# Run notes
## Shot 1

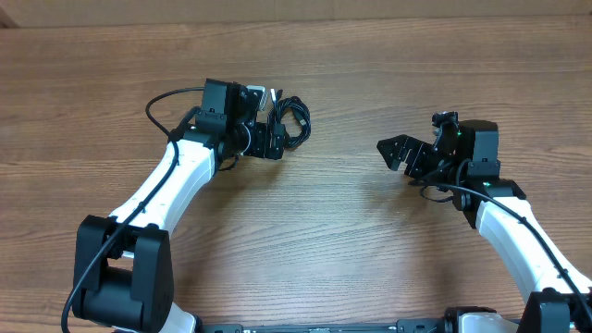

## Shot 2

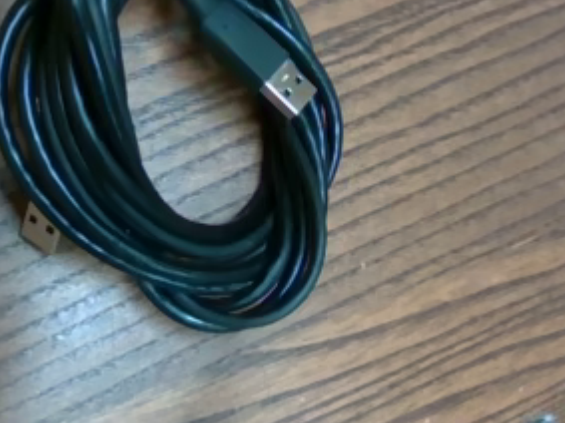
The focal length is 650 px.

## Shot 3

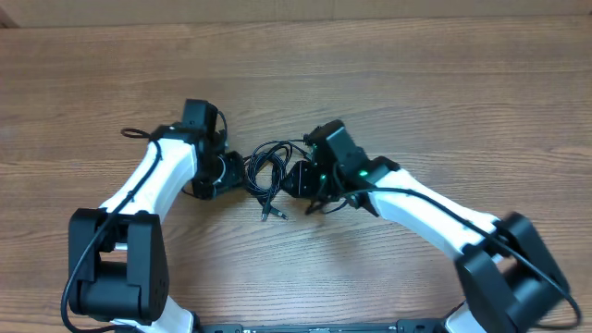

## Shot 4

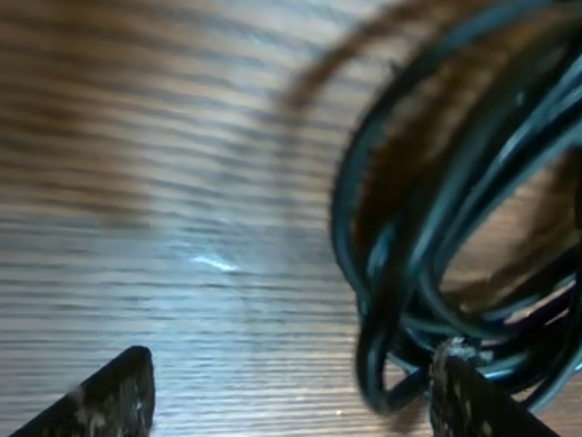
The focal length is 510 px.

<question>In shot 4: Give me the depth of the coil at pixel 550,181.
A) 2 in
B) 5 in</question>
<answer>B) 5 in</answer>
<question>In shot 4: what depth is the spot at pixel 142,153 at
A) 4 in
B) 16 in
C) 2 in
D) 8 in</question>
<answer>A) 4 in</answer>
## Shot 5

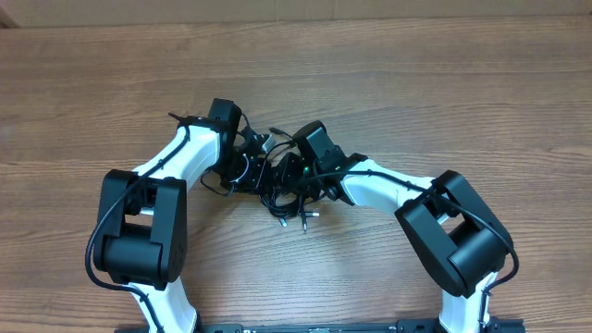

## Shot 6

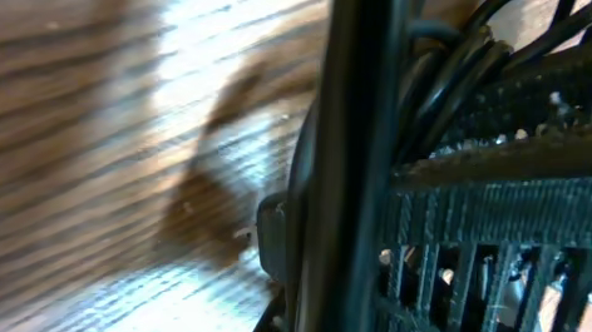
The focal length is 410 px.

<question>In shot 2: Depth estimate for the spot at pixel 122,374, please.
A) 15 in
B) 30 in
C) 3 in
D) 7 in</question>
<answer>D) 7 in</answer>
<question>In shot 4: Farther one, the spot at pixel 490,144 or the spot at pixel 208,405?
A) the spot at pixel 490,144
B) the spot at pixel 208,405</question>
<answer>B) the spot at pixel 208,405</answer>
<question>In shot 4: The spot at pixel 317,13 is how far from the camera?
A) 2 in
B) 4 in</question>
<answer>B) 4 in</answer>
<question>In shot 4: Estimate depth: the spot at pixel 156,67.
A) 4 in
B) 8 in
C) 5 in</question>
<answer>A) 4 in</answer>
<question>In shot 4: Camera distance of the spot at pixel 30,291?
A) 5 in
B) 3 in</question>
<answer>A) 5 in</answer>
